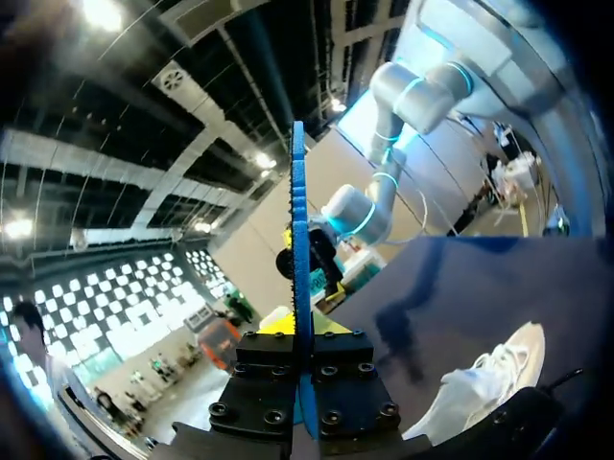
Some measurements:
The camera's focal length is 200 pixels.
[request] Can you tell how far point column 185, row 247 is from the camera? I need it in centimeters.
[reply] 775.2 centimeters
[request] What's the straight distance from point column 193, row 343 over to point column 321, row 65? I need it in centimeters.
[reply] 1067.8 centimeters
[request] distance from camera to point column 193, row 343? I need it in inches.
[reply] 239.3 inches
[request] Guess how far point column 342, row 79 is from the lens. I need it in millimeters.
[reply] 5481 millimeters
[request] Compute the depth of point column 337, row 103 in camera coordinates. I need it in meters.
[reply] 6.314 meters
